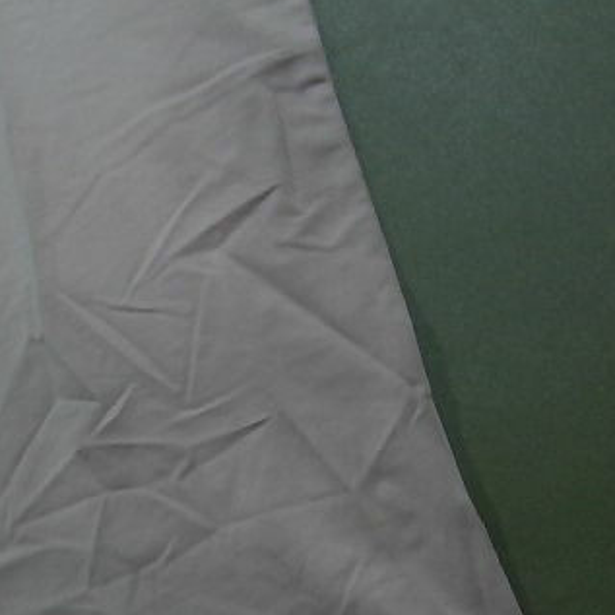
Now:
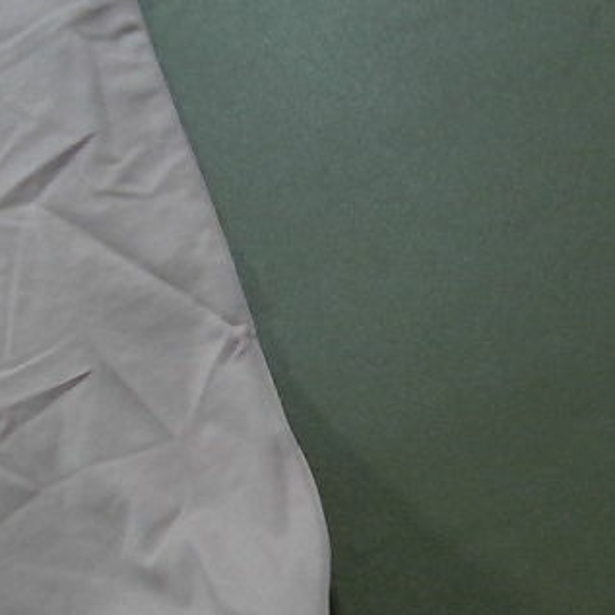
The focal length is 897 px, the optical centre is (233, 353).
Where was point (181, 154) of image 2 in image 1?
[363, 209]
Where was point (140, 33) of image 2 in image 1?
[326, 86]
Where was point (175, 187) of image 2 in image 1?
[356, 242]
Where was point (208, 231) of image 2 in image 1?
[388, 286]
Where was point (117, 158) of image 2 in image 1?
[299, 210]
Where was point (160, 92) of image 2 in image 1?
[343, 146]
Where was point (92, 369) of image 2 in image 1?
[270, 417]
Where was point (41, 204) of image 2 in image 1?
[225, 252]
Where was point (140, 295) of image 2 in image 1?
[319, 346]
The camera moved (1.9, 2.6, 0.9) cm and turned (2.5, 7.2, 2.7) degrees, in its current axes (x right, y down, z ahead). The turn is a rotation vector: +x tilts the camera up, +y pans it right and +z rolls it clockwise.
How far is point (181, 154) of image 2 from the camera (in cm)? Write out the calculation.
Match in image 1: (363, 209)
Lens distortion: small
Without the rotation = (363, 209) rotated by (-2.5, -7.2, -2.7) degrees = (243, 247)
Parallax in y = 247 - 154 = 93 px
Pixels from centre = 247 - 353 = -106 px
Depth = (focal length · move down - pixels from centre · move ahead) / parallax = (897 · 2.6 - (-106) · 0.9) / 93 = (2332.2 - (-95.4)) / 93 = 2427.6 / 93 = 26.1 cm
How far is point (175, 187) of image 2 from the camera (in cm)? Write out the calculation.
Match in image 1: (356, 242)
Lens distortion: small
Without the rotation = (356, 242) rotated by (-2.5, -7.2, -2.7) degrees = (238, 279)
Parallax in y = 279 - 187 = 92 px
Pixels from centre = 279 - 353 = -74 px
Depth = (focal length · move down - pixels from centre · move ahead) / parallax = (897 · 2.6 - (-74) · 0.9) / 92 = (2332.2 - (-66.6)) / 92 = 2398.8 / 92 = 26.1 cm
